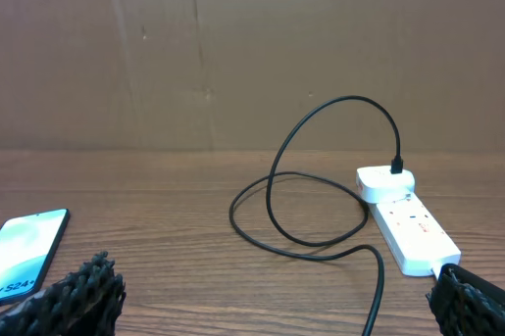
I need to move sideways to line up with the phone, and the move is 298 mm to the left.
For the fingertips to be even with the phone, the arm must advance 190 mm.
